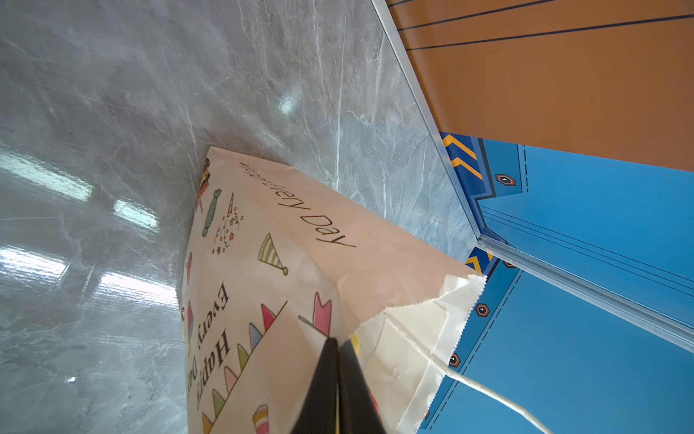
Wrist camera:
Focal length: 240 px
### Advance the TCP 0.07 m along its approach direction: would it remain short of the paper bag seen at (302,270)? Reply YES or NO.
NO

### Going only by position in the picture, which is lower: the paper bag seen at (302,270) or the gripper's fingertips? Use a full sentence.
The gripper's fingertips are lower in the picture.

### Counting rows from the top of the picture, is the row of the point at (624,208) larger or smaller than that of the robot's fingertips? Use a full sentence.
The row number is smaller for the point at (624,208).

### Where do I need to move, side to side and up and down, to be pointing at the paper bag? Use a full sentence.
For the TCP to aim directly at the paper bag, the required in-plane correction is 0.018 m left and 0.011 m up.

